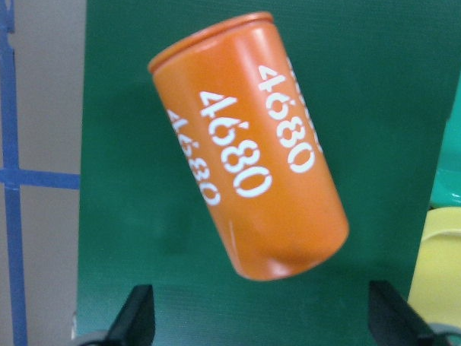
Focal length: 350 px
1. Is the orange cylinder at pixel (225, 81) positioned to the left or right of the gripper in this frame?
Left
